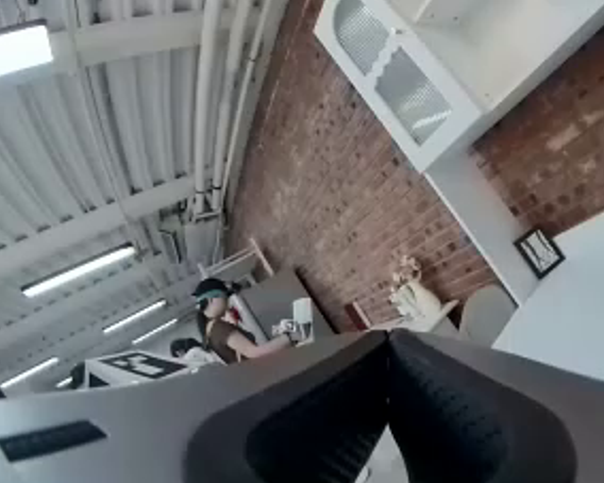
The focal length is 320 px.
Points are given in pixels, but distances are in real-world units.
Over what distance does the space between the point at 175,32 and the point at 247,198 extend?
1.867 metres

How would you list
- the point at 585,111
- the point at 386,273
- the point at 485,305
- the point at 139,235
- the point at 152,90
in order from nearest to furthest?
the point at 585,111 → the point at 485,305 → the point at 386,273 → the point at 152,90 → the point at 139,235

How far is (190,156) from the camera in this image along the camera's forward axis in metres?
3.214

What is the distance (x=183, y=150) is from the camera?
3.060 m

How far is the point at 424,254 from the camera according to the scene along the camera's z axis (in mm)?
1514

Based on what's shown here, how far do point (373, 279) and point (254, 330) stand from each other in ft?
3.933

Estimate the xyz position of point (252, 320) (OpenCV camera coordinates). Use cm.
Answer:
(-41.5, 64.3, 273.6)

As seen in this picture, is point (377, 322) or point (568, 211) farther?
point (377, 322)

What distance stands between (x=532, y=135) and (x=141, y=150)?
2916mm

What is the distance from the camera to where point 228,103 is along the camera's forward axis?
2093 millimetres

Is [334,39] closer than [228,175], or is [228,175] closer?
[334,39]

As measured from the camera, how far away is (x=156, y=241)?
13.777ft

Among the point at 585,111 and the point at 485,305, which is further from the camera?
the point at 485,305

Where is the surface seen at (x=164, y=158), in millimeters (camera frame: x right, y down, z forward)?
(-1331, -742, 3034)

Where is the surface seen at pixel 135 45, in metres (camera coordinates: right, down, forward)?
(-0.977, -1.007, 1.555)

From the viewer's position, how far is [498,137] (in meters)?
0.911

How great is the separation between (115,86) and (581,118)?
2557 mm

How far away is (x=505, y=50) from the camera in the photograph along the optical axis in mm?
697

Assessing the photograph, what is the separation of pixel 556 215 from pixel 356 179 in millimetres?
1047

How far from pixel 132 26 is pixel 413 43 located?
164.2cm

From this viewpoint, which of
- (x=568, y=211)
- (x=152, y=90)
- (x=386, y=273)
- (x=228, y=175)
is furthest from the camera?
(x=228, y=175)

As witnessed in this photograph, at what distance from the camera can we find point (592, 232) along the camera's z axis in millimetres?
720

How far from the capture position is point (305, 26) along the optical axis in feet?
4.960
